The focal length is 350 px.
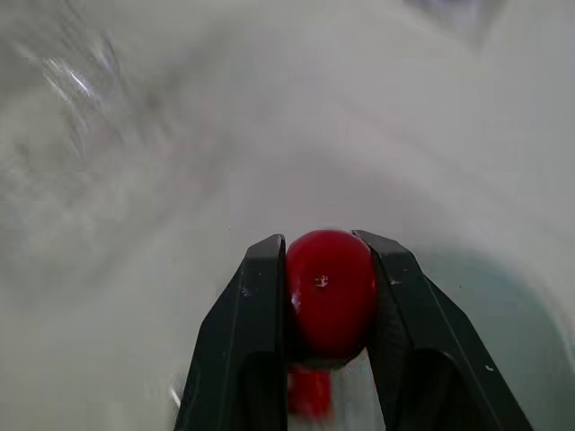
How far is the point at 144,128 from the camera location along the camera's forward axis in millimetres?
257

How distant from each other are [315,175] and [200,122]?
9.5 centimetres

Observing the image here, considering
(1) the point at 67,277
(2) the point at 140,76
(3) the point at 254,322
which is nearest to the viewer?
(3) the point at 254,322

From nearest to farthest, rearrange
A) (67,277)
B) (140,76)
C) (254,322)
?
(254,322) < (67,277) < (140,76)

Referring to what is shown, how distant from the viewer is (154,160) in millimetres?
248

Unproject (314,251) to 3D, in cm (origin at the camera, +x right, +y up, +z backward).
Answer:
(0.5, -0.7, -7.7)

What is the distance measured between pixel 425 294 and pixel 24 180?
0.267 meters

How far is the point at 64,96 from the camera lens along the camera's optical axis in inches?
10.49

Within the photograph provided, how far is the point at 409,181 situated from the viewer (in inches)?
10.24

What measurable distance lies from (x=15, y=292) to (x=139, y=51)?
200mm

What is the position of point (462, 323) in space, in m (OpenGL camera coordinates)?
(0.031, -0.019, -0.062)

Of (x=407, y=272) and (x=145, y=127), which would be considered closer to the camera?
(x=407, y=272)

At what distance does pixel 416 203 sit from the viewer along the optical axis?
25.3cm

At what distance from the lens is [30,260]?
0.213 meters

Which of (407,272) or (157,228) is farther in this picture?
(157,228)

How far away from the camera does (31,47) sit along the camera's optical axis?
0.921 feet

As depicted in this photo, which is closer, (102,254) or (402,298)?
(402,298)

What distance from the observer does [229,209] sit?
23.9cm

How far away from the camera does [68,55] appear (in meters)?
0.280

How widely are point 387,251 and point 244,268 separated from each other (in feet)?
0.103

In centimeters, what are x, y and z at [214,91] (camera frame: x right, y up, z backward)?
(-6.0, 10.0, -27.9)

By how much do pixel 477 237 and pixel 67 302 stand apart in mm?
265

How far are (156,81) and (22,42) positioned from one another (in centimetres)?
11.7
